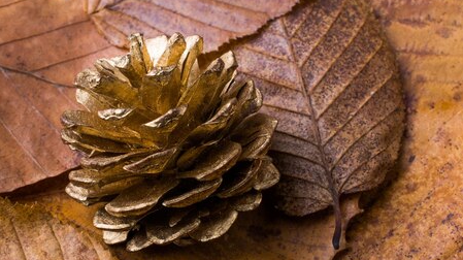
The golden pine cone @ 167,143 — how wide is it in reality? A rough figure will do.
41mm.
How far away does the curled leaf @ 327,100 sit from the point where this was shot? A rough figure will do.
222mm.
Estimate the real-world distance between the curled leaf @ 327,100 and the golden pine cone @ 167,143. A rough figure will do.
37mm.
